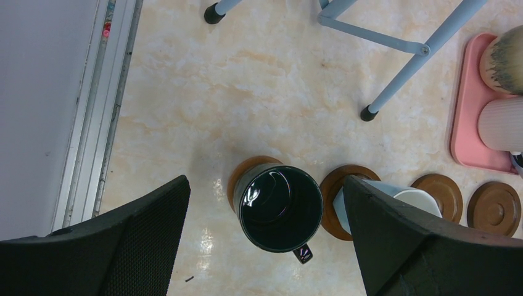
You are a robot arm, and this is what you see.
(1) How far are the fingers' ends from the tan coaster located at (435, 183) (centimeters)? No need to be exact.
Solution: 38 cm
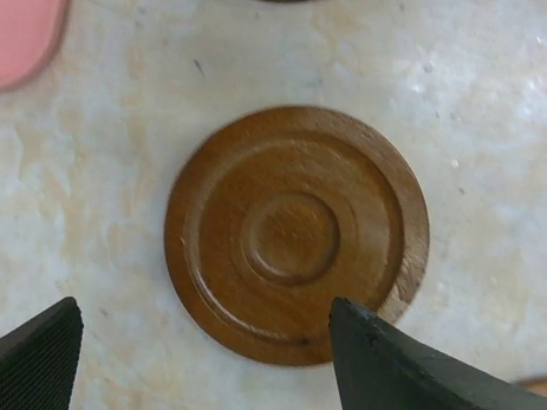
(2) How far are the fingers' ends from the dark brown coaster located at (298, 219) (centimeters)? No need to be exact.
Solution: 8 cm
